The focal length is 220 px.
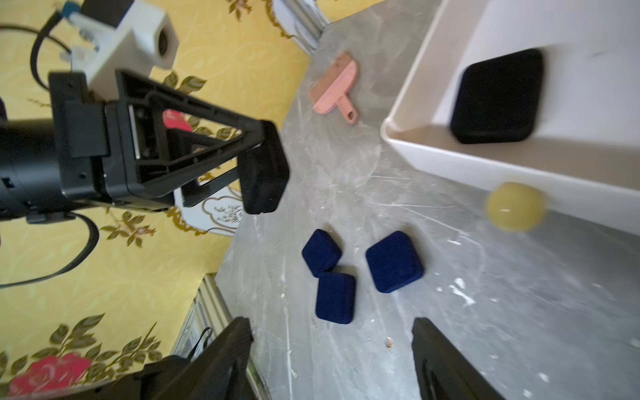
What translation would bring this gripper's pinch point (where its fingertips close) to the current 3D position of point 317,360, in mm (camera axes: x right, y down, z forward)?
(-14, 153, 213)

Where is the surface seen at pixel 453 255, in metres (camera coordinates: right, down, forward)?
(0.136, 0.055, 0.241)

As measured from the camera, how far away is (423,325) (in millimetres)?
85

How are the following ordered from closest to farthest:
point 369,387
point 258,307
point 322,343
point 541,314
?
point 541,314 → point 369,387 → point 322,343 → point 258,307

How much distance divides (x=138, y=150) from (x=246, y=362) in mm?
120

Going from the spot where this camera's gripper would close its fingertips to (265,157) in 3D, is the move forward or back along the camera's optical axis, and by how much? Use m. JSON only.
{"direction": "forward", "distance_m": 0.067}

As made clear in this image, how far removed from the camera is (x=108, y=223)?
1.594ft

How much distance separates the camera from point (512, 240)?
21.3 cm

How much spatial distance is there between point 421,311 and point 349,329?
0.10m

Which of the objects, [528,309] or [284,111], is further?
[284,111]

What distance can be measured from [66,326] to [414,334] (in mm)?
742

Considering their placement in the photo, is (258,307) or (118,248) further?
(118,248)

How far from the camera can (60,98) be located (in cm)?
12.0

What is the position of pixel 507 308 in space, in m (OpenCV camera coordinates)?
(0.161, 0.089, 0.199)

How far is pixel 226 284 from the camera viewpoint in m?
0.54

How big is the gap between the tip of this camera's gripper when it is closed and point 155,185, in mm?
121

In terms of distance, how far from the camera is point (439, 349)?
0.07m

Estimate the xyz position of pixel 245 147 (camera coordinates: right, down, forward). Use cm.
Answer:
(-5.8, -3.6, 16.1)

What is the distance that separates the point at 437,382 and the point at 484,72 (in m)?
0.24

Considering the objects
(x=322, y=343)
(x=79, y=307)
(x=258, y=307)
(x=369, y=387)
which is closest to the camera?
(x=369, y=387)

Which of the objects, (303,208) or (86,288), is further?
(86,288)

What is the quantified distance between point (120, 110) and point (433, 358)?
0.19 m

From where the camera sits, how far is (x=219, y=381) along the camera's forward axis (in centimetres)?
7.0

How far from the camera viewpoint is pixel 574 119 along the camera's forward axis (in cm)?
17.9

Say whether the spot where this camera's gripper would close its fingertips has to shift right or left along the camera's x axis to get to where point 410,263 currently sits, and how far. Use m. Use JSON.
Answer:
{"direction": "right", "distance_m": 0.092}

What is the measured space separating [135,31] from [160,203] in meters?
0.12

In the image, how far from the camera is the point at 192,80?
0.52m
